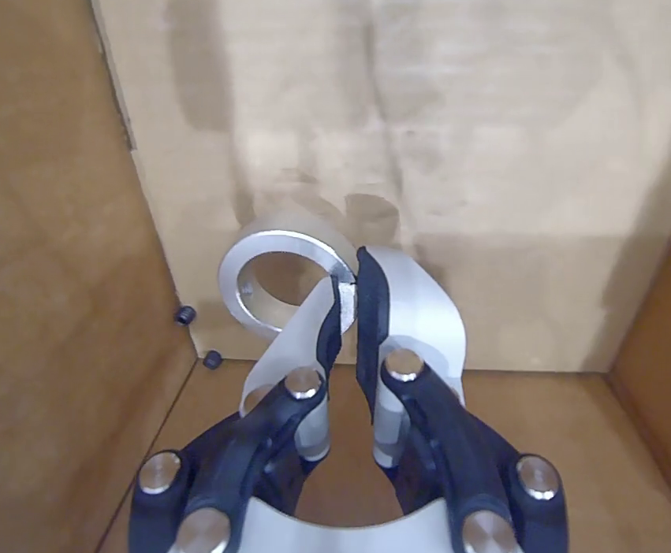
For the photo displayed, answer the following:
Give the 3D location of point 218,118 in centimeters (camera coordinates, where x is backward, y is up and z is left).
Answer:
(-13.8, 5.6, 4.3)

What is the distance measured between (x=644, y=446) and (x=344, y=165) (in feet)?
0.58

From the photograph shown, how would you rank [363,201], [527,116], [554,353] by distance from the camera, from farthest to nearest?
1. [554,353]
2. [363,201]
3. [527,116]

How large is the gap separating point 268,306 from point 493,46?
12.0 cm

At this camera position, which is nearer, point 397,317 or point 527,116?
point 397,317

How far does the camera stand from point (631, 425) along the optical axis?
0.518ft

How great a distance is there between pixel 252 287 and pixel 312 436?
0.07 m

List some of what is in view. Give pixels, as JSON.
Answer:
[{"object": "silver metal ring", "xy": [247, 287]}]

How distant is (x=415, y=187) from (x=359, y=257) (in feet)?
0.14

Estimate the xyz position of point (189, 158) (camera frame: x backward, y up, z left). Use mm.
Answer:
(-147, 45, 56)

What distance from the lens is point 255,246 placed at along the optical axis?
12.9 centimetres

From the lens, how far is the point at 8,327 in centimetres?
10.0

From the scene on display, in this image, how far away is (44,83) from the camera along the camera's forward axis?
10.8 cm

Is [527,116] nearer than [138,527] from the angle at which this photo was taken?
No

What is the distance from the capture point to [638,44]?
108 millimetres

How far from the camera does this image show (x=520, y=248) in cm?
15.1

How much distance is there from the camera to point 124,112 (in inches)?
5.50

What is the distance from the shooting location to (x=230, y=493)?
6.4 cm
